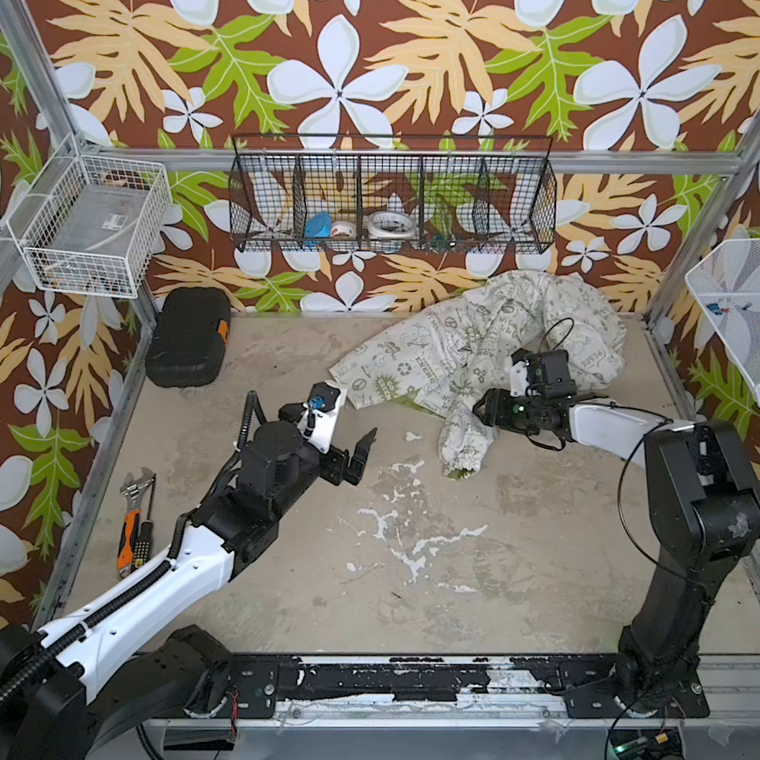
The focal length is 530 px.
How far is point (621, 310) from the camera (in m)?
1.279
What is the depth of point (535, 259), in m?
1.162
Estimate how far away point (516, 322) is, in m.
1.126
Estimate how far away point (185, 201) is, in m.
1.034
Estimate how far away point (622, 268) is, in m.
1.176
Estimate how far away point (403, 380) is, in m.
1.074
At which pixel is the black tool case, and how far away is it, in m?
(191, 331), 1.144 m
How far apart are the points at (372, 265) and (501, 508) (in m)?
0.576
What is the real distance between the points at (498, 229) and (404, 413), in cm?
44.5
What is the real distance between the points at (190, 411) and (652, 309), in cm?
107.4
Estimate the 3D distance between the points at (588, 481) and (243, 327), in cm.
80.6
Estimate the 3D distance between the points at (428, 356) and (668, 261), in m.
0.583
